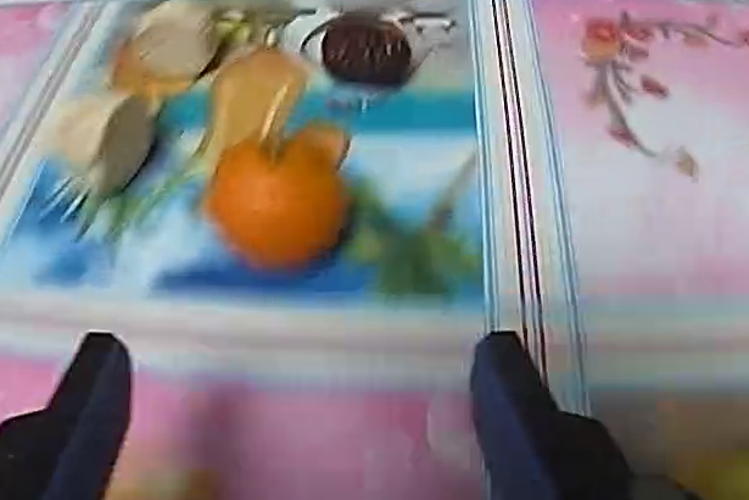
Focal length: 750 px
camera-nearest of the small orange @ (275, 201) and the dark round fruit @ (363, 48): the small orange
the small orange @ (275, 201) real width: 3.1 cm
